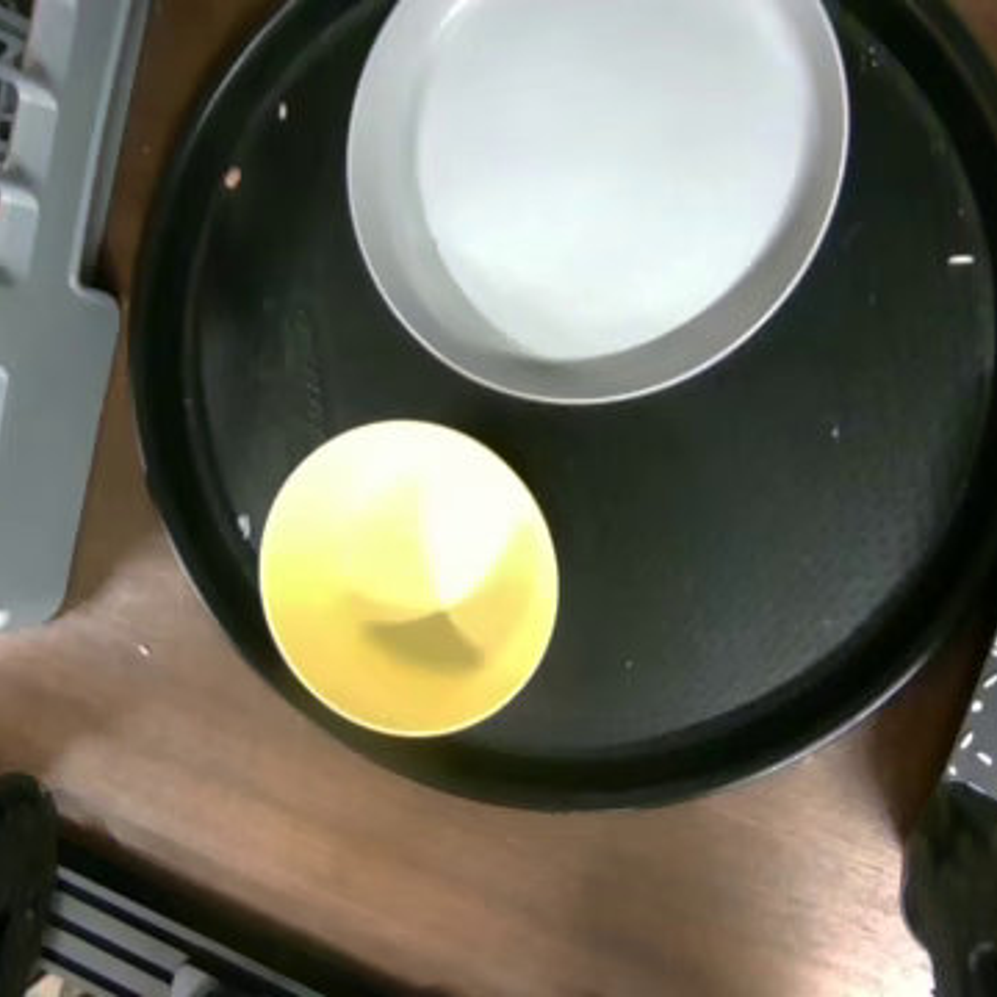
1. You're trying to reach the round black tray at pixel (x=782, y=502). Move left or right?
right
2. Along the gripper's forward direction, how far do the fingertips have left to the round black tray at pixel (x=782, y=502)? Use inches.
9.6 in
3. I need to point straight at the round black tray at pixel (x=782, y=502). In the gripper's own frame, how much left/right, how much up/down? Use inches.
right 4.6 in, down 3.0 in
